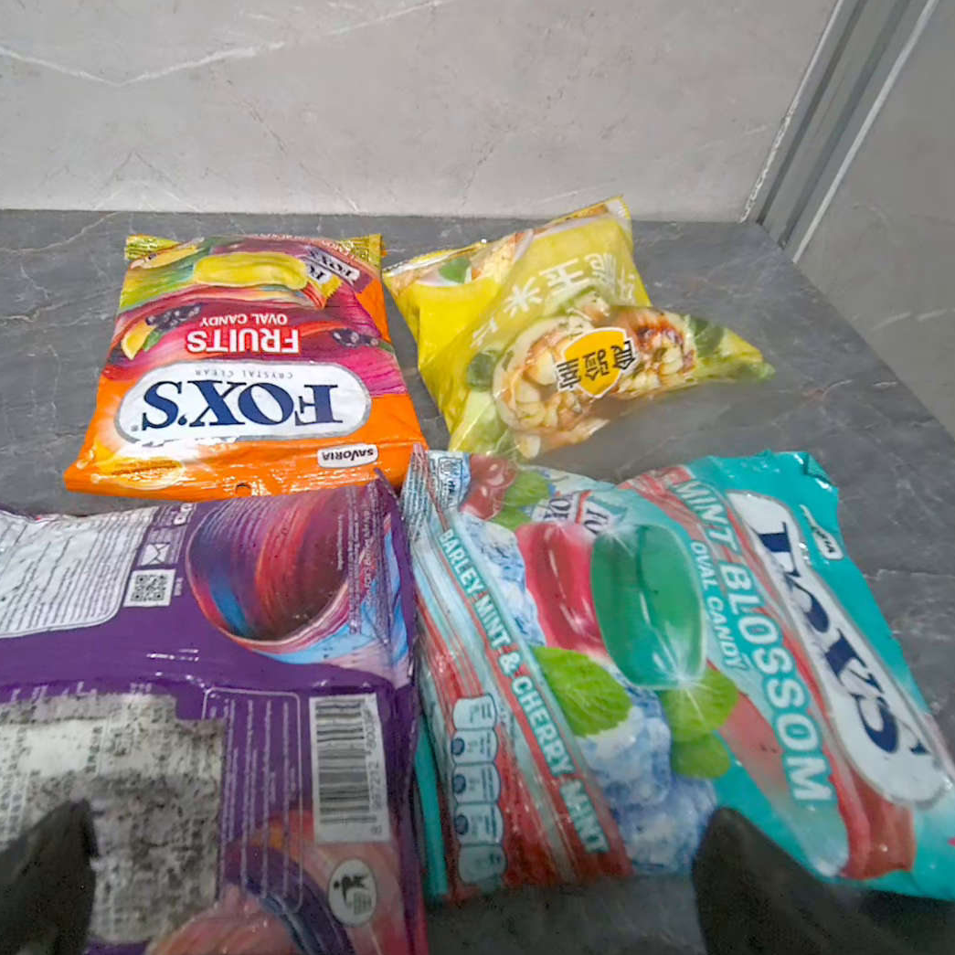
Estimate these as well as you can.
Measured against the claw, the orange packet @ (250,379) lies left.
